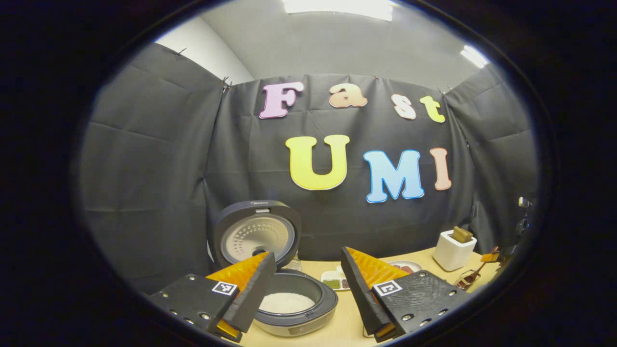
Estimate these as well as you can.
Q: i need the depth for the point at [271, 175]
A: Roughly 83.5cm
Q: i need the depth for the point at [264, 65]
A: Roughly 213.5cm
Q: Between the point at [333, 113] and the point at [252, 103], what's the distance?
A: Roughly 58.5cm
Q: Need depth of the point at [333, 113] from the camera.
A: Roughly 88.2cm
Q: Give me the depth of the point at [435, 216].
A: Roughly 69.7cm
Q: Based on this photo, what's the distance between the point at [271, 175] and the point at [264, 65]?
A: Roughly 278.2cm
Q: The point at [260, 166] closer than 200cm to the lens?
A: Yes
